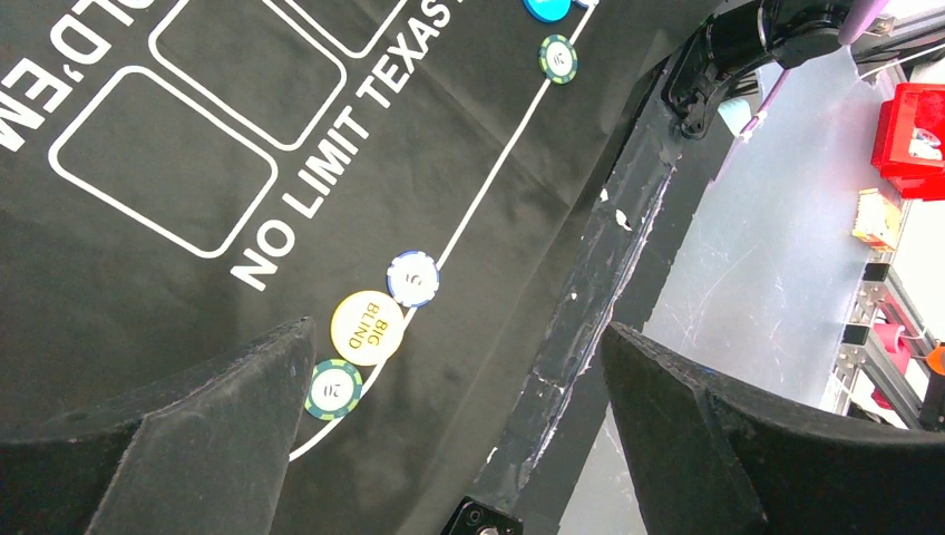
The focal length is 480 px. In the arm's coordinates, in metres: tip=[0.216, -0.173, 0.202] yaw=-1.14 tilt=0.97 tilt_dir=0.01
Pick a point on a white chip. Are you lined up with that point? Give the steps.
White chip: at (411, 272)
Where the gripper would land if lowered straight down: (309, 294)
Offset right in the picture ≈ 0.070 m
Offset up in the picture ≈ 0.014 m
Picture right, in the arm's axes = (cos(yaw), sin(yaw)) = (cos(-1.14), sin(-1.14)) = (0.418, -0.909)
Picture up, in the arm's axes = (-sin(yaw), cos(yaw)) = (0.909, 0.418)
Move = offset right × picture right + offset up × picture up = 0.070 × (0.418, -0.909) + 0.014 × (0.909, 0.418) = (0.042, -0.058) m
Target = tip + move = (0.216, -0.173) + (0.042, -0.058) = (0.258, -0.231) m
Length of the move = √(0.042² + (-0.058)²) = 0.072 m
Lined up (within 0.02 m)? 0.072 ≥ 0.02, so no
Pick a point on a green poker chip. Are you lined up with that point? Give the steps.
Green poker chip: at (332, 398)
Where the gripper would land if lowered straight down: (309, 294)
Offset right in the picture ≈ 0.014 m
Offset up in the picture ≈ -0.069 m
Picture right, in the arm's axes = (cos(yaw), sin(yaw)) = (cos(-1.14), sin(-1.14)) = (0.418, -0.909)
Picture up, in the arm's axes = (-sin(yaw), cos(yaw)) = (0.909, 0.418)
Move = offset right × picture right + offset up × picture up = 0.014 × (0.418, -0.909) + (-0.069) × (0.909, 0.418) = (-0.057, -0.042) m
Target = tip + move = (0.216, -0.173) + (-0.057, -0.042) = (0.159, -0.215) m
Length of the move = √((-0.057)² + (-0.042)²) = 0.071 m
Lined up (within 0.02 m)? 0.071 ≥ 0.02, so no
